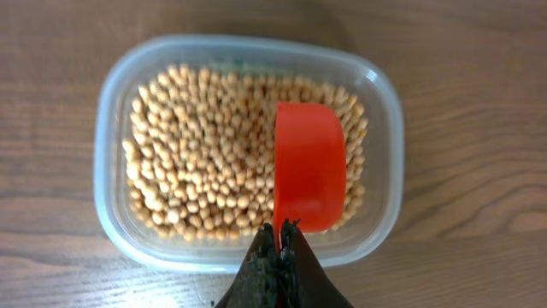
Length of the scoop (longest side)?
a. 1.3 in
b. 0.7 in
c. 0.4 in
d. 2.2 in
d.

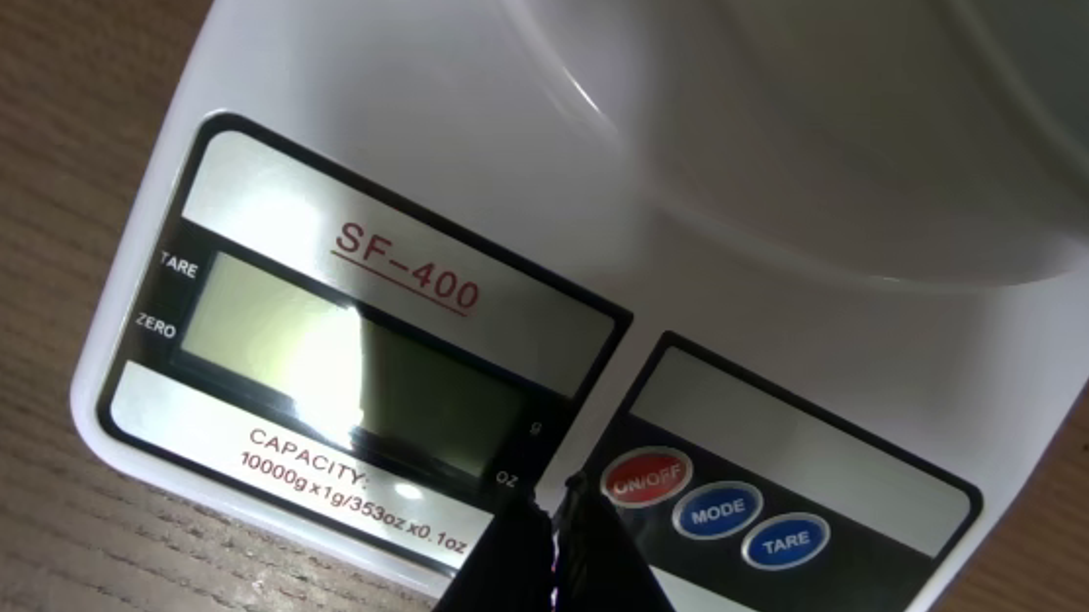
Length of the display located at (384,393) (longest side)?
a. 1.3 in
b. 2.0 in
b.

